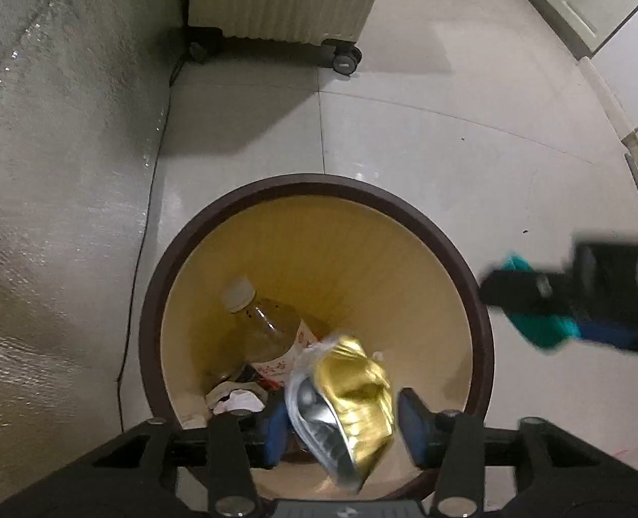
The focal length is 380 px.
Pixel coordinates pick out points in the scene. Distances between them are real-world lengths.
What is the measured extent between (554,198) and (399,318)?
2.117ft

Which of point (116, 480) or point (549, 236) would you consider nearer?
point (116, 480)

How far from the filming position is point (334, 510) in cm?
5.5

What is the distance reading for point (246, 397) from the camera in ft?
0.959

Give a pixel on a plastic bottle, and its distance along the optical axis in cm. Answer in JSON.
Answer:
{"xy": [266, 325], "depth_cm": 34.8}

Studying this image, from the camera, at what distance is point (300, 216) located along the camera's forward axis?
0.300 meters

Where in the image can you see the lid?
(543, 332)

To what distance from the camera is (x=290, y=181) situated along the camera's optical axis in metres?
0.274

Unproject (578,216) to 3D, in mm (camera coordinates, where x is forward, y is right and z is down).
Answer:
(754, 618, -125)

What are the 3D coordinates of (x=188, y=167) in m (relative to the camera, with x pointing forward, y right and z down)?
(0.564, -0.207, -0.149)

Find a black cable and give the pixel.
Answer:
(133, 285)

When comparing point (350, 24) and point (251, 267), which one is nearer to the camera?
point (251, 267)

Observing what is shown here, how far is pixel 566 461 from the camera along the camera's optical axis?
0.068 m

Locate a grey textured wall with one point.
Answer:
(18, 193)

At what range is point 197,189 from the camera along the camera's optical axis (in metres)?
0.552

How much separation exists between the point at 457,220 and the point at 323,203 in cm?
42.6

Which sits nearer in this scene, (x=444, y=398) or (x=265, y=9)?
(x=444, y=398)

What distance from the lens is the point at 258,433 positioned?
0.316ft

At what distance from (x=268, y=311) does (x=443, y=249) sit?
17.0cm

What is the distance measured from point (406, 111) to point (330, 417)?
0.736 m

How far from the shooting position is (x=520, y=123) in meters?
0.843
